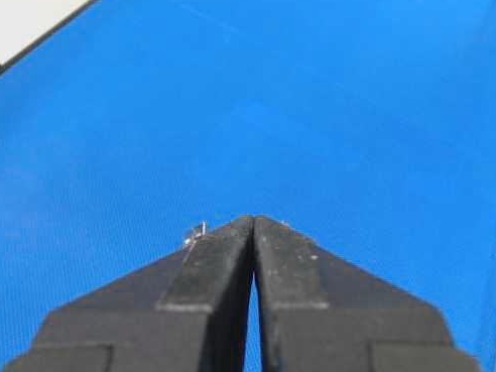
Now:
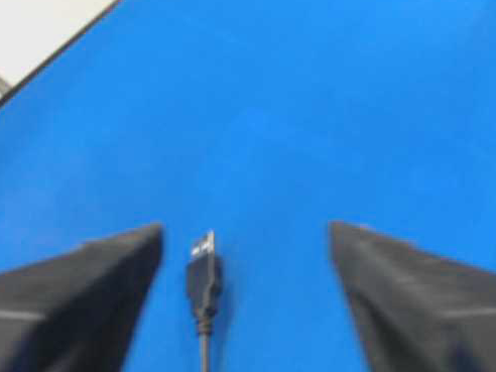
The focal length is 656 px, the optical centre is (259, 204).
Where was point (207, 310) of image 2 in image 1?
on the gripper
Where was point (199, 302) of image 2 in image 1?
on the gripper
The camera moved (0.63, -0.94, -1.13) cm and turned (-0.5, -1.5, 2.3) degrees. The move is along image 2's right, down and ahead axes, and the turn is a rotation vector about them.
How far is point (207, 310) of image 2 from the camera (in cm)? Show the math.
Match in image 1: it moves with the camera, so can't triangulate
Depth ≈ 11.1 cm
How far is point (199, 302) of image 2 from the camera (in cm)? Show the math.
Match in image 1: it moves with the camera, so can't triangulate
Depth ≈ 10.4 cm
